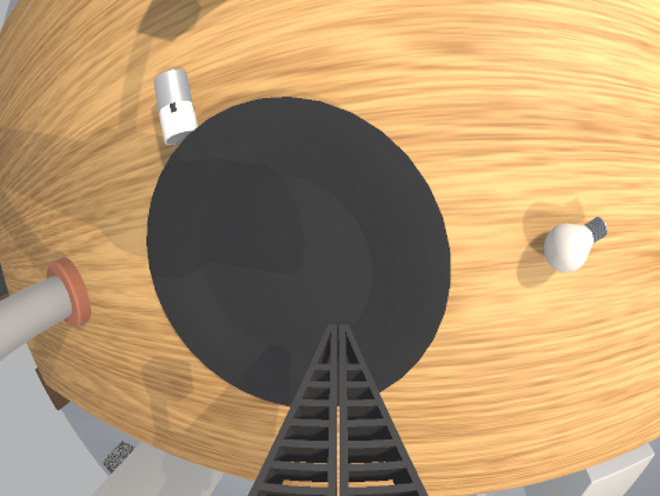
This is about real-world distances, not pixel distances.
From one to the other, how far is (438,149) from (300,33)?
11.7 centimetres

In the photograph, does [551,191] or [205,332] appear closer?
[551,191]

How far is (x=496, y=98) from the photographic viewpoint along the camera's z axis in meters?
0.14

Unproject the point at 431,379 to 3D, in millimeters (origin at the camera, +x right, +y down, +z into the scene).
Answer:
(75, 98, 199)

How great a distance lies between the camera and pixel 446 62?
14.5 centimetres

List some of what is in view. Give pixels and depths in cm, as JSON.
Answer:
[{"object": "bulb", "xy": [572, 243], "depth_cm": 12.9}, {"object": "plate", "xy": [296, 245], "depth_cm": 19.1}, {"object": "battery", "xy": [174, 105], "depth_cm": 16.5}]

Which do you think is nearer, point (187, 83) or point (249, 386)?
point (187, 83)

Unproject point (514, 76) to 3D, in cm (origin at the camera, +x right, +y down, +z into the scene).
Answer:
(11.3, -10.5, 13.7)

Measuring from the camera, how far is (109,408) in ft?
1.12

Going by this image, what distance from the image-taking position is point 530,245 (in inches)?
6.32

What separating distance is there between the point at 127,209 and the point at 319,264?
18.4 cm

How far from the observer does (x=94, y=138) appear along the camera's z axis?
0.712 ft

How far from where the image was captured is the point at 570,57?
4.77 inches

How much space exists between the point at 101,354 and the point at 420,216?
0.41 m

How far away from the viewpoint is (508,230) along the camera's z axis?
0.16m

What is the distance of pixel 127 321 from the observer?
261 mm

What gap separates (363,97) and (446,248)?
3.98 inches

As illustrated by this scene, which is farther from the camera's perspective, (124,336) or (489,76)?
(124,336)
